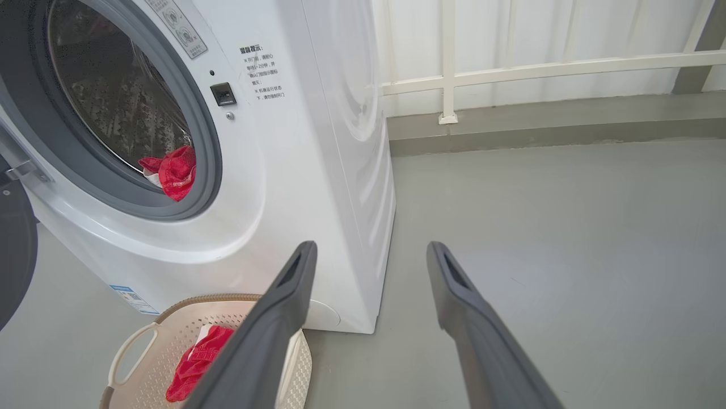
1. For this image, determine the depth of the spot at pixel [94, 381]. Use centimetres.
about 60.1cm
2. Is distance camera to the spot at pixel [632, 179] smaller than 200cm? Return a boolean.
true
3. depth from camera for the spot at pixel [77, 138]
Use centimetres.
about 45.3cm
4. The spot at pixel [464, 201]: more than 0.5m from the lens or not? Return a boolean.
true
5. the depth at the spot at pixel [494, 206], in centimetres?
about 81.1cm
